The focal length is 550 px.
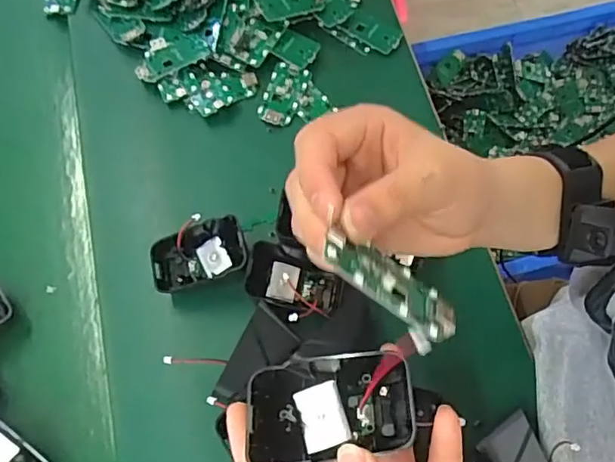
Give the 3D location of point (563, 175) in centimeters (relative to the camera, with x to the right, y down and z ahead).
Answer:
(15.1, -3.2, 31.1)

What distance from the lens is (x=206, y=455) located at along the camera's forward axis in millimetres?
379

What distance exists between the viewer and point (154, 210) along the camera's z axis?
46.6 centimetres

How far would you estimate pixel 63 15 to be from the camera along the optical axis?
0.565 m

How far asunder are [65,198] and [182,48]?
16.3 centimetres

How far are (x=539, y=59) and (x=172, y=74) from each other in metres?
0.627

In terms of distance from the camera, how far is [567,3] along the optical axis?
157.1cm

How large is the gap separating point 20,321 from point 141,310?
0.086 m

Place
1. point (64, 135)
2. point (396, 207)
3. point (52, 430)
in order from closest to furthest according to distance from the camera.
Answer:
point (396, 207) < point (52, 430) < point (64, 135)

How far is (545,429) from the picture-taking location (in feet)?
1.161

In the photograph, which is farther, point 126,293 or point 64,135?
point 64,135

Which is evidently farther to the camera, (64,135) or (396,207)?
(64,135)

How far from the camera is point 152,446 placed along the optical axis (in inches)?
15.24

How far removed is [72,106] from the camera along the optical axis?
519mm

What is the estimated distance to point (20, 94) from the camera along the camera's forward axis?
544mm

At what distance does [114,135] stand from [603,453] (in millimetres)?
442

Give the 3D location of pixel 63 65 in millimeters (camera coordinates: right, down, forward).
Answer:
(-208, -142, 538)

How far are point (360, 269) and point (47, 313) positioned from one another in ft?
1.040

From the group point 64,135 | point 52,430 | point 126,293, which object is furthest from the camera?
point 64,135

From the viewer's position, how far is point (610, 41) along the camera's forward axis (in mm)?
872

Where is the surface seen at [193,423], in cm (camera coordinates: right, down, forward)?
(-7.7, 13.5, 38.9)

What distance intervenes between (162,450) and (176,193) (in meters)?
0.197

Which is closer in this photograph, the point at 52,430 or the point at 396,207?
the point at 396,207
